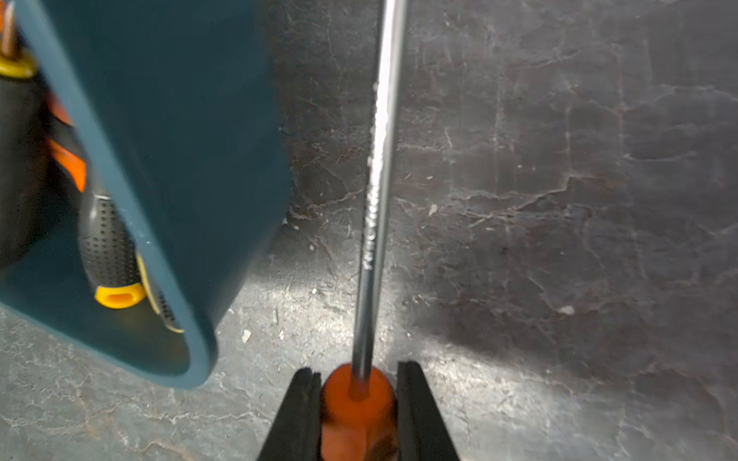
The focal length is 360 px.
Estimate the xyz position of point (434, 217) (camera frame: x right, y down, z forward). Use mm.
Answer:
(24, -5, 131)

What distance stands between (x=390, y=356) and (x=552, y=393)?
5.6cm

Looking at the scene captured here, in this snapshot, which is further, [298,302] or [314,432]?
[298,302]

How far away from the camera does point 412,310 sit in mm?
139

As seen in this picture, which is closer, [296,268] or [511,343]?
[511,343]

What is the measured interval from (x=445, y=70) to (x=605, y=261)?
0.254ft

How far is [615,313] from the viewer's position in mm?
119

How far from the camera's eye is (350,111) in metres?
0.14

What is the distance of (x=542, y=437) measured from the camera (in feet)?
0.43

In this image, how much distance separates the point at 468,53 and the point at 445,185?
0.04m

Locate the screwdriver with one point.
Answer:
[381,142]

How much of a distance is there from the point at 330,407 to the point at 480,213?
3.01 inches

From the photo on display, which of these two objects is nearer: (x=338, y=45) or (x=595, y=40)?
(x=595, y=40)

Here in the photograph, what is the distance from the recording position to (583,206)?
0.381 ft

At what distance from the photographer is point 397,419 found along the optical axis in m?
0.08

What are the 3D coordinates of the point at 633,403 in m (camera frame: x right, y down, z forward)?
(0.082, 0.050, 0.121)

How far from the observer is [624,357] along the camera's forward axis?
0.12 m

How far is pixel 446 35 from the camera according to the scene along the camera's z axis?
0.12 m
